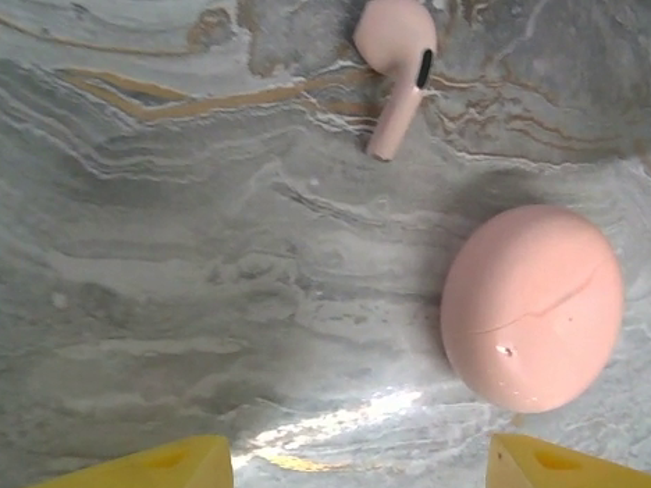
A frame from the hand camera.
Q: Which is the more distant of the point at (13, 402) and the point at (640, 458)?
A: The point at (640, 458)
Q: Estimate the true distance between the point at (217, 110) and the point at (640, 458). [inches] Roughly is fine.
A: 7 inches
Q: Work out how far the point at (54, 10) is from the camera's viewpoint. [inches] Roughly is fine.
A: 4 inches
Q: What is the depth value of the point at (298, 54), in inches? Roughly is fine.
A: 4 inches
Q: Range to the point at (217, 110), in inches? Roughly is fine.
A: 4 inches
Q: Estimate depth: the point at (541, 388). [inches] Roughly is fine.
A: 5 inches
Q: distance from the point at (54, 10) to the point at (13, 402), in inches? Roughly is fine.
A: 3 inches
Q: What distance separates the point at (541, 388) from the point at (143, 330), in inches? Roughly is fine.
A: 3 inches
